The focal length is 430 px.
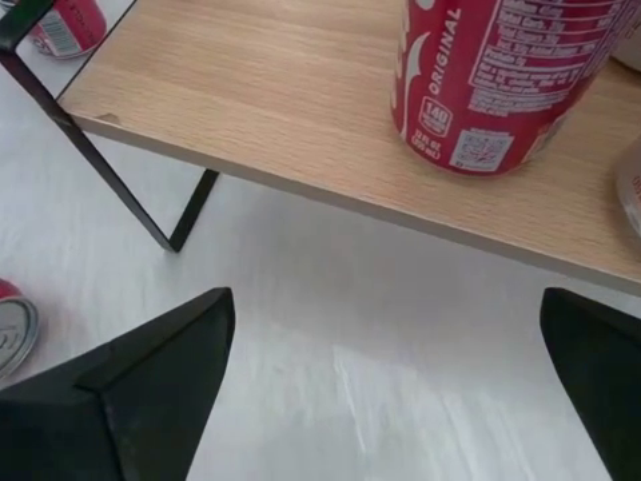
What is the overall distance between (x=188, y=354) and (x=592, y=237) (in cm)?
14.8

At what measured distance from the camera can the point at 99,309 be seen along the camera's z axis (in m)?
0.304

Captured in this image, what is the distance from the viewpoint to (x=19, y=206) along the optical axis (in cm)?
34.1

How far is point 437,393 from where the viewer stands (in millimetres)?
272

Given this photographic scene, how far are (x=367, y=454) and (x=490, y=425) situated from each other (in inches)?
3.12

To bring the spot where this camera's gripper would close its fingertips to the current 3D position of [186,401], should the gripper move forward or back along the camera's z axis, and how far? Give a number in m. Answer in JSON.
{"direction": "back", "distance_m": 0.026}

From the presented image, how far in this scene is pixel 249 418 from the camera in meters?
0.271

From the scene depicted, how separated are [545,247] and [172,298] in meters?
0.243

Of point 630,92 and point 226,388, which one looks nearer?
point 630,92

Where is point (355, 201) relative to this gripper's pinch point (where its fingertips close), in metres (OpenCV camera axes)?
(-0.005, -0.034, 0.058)

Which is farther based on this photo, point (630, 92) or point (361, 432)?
point (361, 432)

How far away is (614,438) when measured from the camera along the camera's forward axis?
0.261 ft

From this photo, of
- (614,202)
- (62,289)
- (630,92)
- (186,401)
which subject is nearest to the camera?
(186,401)

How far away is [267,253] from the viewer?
318 millimetres

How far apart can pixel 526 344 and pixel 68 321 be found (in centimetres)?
31.0

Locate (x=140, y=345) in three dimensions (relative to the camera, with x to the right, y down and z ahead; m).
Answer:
(-0.030, 0.018, 0.074)

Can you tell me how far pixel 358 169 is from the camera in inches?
6.67

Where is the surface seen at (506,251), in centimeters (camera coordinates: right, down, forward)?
(7.1, 0.4, 15.9)

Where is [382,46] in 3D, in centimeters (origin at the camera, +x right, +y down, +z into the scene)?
(2.9, -9.0, 19.7)

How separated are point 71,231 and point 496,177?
30.2cm

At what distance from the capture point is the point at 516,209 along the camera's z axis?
160 millimetres

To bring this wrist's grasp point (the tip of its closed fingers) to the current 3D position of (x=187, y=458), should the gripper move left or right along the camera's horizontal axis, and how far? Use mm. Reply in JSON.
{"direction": "left", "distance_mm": 44}

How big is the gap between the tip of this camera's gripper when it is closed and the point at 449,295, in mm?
205

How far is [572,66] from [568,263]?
0.236 feet

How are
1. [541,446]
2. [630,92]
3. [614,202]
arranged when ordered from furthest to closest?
[541,446] > [630,92] > [614,202]

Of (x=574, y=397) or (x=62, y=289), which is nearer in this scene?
(x=574, y=397)

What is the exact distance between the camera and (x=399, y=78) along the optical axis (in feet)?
0.509
